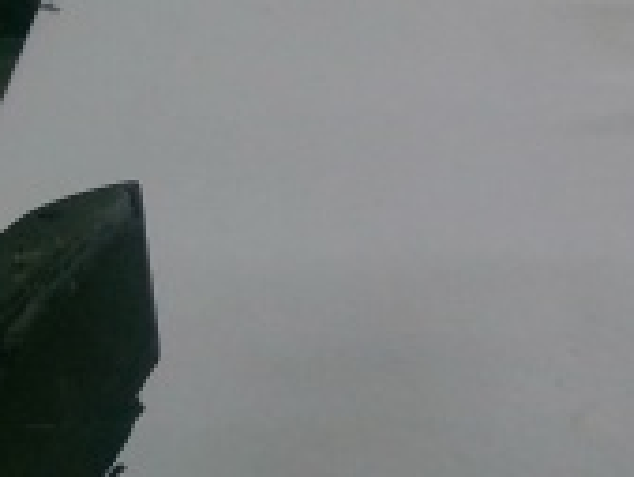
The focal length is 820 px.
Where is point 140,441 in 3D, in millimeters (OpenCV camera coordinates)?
(-38, 44, 187)

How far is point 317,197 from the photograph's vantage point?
0.759 ft

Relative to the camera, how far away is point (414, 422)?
0.603ft

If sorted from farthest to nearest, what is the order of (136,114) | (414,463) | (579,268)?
(136,114), (579,268), (414,463)

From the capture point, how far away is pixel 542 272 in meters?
0.208

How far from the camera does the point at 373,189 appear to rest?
232 mm

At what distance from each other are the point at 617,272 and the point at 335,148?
8.9cm

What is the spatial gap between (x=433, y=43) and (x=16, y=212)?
0.140 m

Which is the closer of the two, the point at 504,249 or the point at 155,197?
the point at 504,249

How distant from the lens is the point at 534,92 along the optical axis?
0.833ft

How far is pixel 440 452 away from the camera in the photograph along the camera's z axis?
0.179 m

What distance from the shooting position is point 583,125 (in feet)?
0.794

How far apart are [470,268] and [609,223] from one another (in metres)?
0.042

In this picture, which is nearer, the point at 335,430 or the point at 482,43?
the point at 335,430

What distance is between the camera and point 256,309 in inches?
8.20

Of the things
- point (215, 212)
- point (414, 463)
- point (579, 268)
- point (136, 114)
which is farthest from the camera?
point (136, 114)

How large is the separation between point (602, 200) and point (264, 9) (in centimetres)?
14.1

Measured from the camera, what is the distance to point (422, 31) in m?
0.279

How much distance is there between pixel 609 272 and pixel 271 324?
0.088 meters

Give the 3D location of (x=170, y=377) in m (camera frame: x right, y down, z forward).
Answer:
(-0.033, 0.032, 0.198)

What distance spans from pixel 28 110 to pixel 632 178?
186mm

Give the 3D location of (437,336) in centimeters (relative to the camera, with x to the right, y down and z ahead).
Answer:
(3.0, 2.4, 19.8)

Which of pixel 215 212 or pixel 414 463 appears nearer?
pixel 414 463
